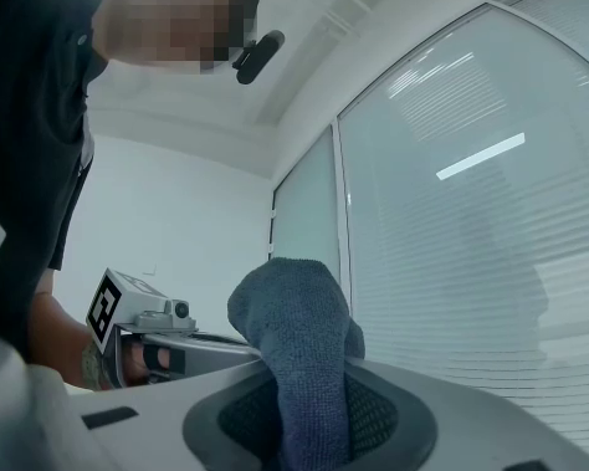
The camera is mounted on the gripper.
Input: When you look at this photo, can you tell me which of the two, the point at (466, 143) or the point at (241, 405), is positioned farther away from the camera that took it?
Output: the point at (466, 143)
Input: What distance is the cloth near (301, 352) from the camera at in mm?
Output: 68 millimeters
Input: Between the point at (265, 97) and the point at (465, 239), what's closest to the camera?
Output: the point at (465, 239)
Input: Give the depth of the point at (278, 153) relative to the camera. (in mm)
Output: 1888 millimeters
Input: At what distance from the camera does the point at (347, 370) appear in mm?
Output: 73 millimeters
